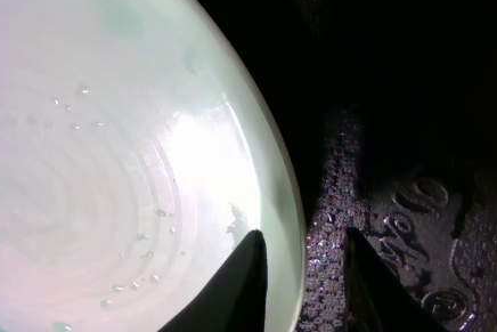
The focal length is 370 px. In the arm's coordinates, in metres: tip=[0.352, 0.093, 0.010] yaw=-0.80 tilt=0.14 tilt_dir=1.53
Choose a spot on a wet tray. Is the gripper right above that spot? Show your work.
Wet tray: pixel (483, 92)
Where the gripper would land: (301, 233)
Gap right in the picture ≈ 0.044 m
Gap up in the picture ≈ 0.042 m
Picture right, in the arm's axes = (cos(yaw), sin(yaw)) = (cos(-0.80), sin(-0.80)) = (0.697, -0.717)
Picture up, in the arm's axes = (-sin(yaw), cos(yaw)) = (0.717, 0.697)
Move = gap right × picture right + gap up × picture up = 0.044 × (0.697, -0.717) + 0.042 × (0.717, 0.697) = (0.061, -0.002) m
Goal = tip + move = (0.352, 0.093) + (0.061, -0.002) = (0.413, 0.091) m
Length of the move = √(0.061² + (-0.002)²) = 0.061 m
Lined up (within 0.02 m)? 0.061 ≥ 0.02, so no
